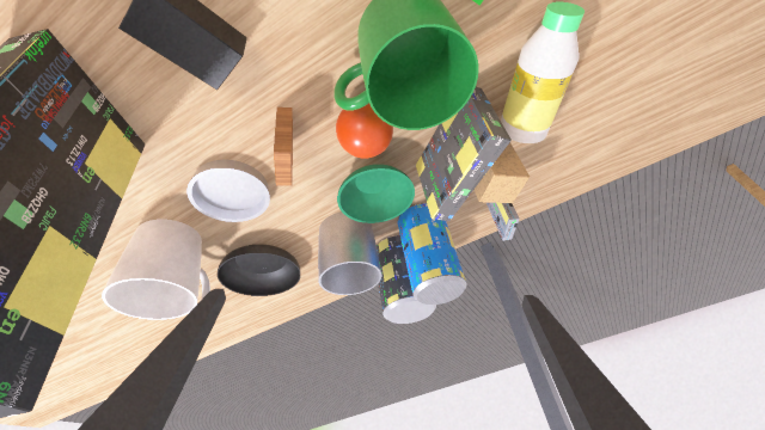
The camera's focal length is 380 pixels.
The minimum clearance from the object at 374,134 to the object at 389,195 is 0.8 in.
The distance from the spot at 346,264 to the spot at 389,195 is 5.0 in.
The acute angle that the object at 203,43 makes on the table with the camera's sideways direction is 46°.
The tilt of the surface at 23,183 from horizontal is 90°.
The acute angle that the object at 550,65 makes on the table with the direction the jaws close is 89°.
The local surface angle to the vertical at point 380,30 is 1°.
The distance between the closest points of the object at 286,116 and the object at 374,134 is 1.6 in.
